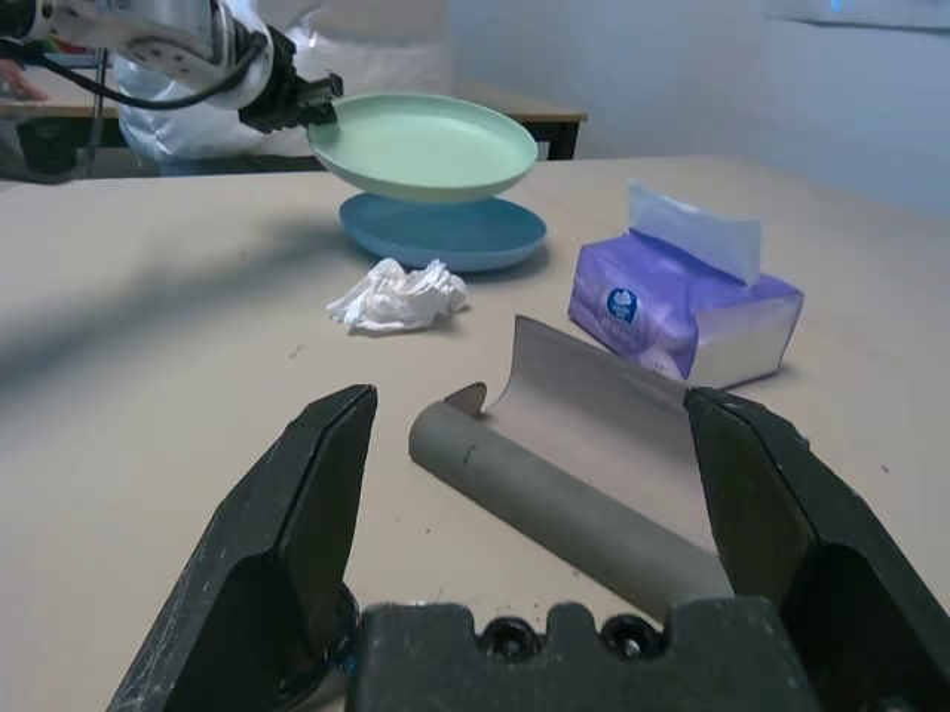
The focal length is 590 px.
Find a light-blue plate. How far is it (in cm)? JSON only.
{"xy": [443, 232], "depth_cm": 54.5}
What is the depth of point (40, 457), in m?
0.25
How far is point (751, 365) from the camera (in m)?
0.38
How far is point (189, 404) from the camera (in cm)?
29.5
